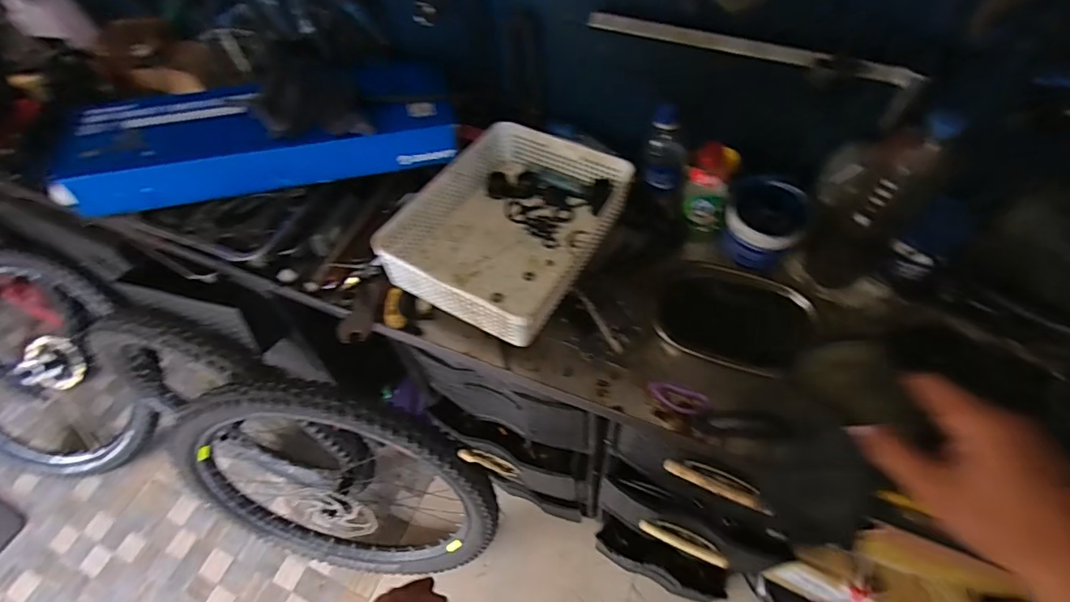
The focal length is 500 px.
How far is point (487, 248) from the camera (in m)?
0.698
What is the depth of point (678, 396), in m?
0.633
